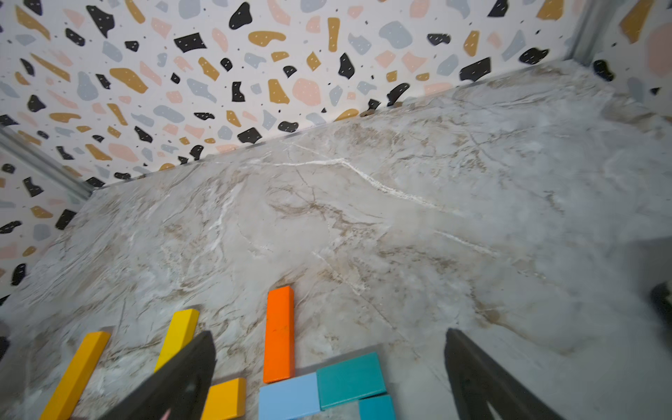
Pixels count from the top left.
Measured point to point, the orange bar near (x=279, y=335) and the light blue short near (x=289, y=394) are 0.052 metres apart.
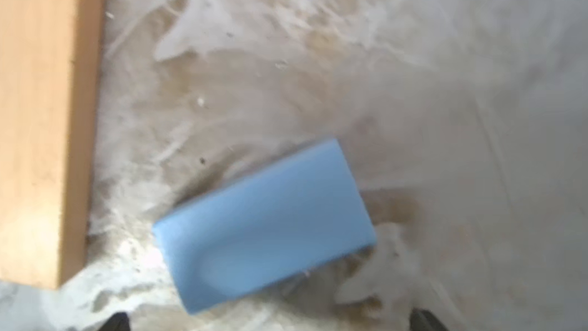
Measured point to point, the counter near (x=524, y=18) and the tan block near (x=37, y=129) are 0.148 metres apart.
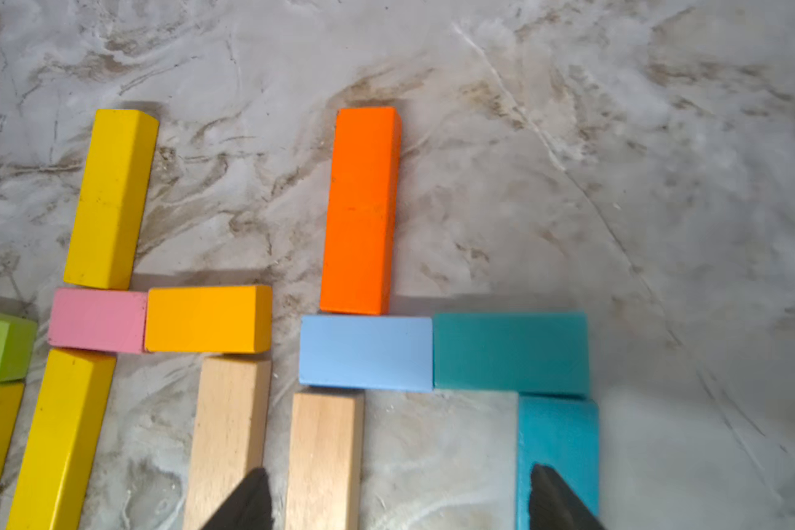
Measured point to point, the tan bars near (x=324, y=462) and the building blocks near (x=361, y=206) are 0.104 metres apart.
